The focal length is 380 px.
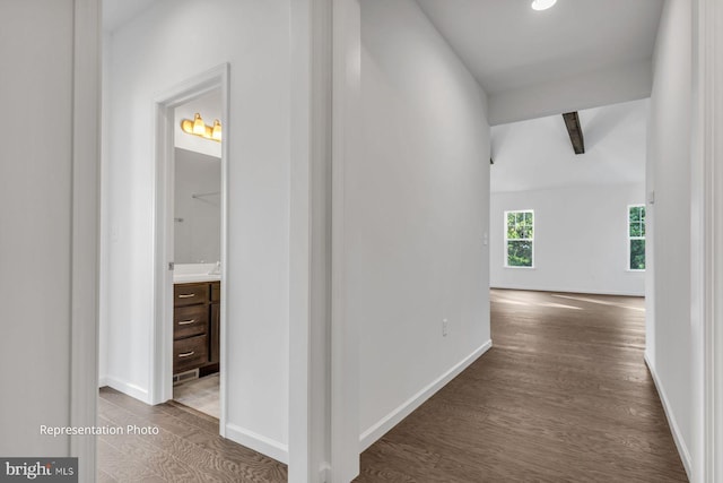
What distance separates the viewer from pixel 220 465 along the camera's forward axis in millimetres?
1808

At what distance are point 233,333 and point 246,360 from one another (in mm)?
175

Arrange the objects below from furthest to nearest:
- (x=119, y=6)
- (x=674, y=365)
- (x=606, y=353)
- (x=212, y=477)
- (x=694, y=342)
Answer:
(x=606, y=353) → (x=119, y=6) → (x=674, y=365) → (x=212, y=477) → (x=694, y=342)

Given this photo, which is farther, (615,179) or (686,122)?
(615,179)

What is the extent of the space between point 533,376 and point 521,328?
1.97 metres

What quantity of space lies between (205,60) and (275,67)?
641mm

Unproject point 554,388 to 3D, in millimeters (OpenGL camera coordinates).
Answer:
(1432, -1092, -2791)

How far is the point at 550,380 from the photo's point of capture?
2959 millimetres

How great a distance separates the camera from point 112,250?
2857 millimetres

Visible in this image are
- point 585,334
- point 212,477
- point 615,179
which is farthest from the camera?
point 615,179

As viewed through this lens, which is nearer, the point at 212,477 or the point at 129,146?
the point at 212,477

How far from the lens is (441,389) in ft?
9.14

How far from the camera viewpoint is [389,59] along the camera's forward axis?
87.1 inches

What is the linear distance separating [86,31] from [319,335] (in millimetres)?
1300

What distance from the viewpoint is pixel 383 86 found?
7.03 ft

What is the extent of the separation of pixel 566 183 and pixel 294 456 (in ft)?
29.7

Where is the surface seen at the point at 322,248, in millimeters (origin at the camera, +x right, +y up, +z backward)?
(-177, -31, -1703)

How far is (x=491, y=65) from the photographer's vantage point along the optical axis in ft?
11.0

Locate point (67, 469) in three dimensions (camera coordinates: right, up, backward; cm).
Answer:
(-65, -51, -83)

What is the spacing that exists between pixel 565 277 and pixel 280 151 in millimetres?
8818

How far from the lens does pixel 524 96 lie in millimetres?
3822

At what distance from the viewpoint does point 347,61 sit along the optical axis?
1731mm
